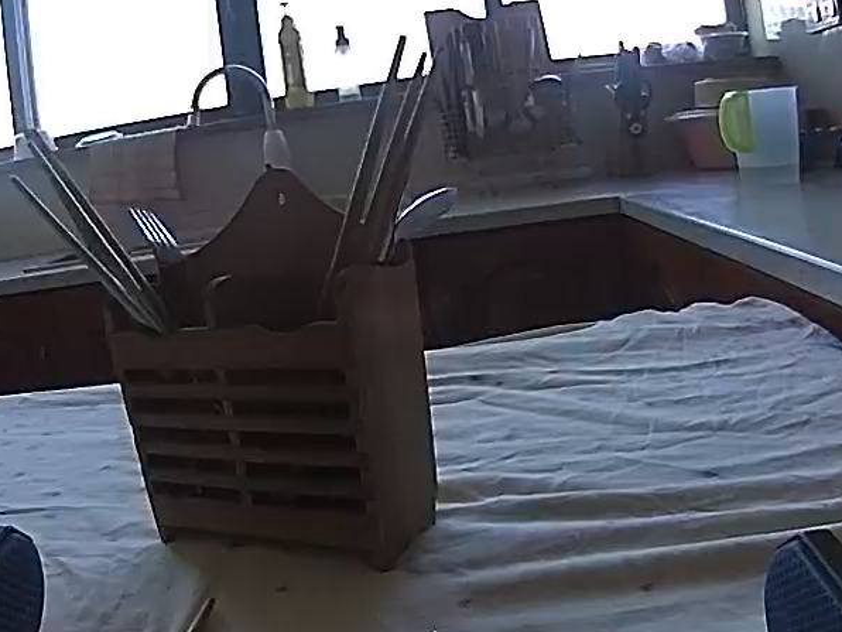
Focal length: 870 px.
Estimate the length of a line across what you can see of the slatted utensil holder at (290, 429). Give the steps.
True size ≈ 17.9 cm
Edges: (250, 193), (287, 543)
Size in the image = √((287 − 250)² + (543 − 193)²) = 352 px
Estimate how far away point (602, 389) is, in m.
0.58
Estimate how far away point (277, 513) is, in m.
0.40
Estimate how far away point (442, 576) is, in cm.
36.0
